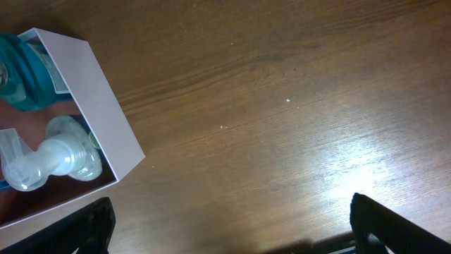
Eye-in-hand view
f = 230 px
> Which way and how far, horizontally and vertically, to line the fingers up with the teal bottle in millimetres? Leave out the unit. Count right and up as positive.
(-189, 12)
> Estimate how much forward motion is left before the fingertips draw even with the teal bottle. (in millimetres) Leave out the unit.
146
